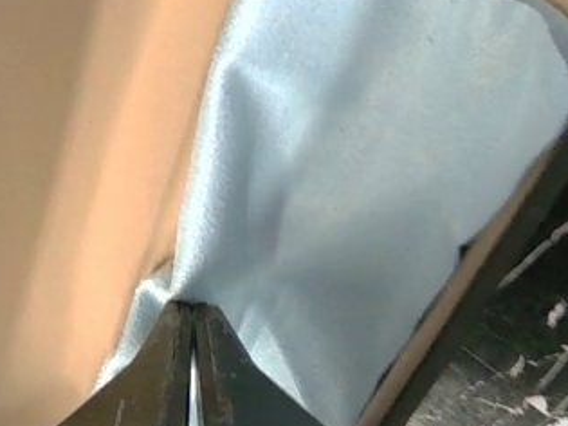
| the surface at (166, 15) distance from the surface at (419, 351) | 83 mm |
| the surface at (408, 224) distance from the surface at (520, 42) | 39 mm |
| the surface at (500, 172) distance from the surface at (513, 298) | 24 mm |
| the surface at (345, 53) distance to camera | 136 mm |
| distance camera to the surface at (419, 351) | 148 mm |
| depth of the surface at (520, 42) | 130 mm |
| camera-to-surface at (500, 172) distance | 136 mm |
